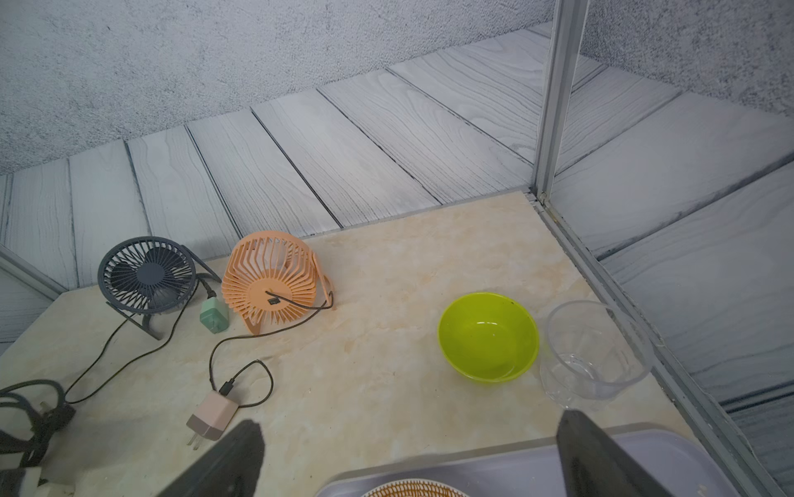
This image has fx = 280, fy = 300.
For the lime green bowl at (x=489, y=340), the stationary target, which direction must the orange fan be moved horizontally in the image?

right

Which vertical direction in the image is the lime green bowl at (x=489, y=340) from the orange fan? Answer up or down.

down

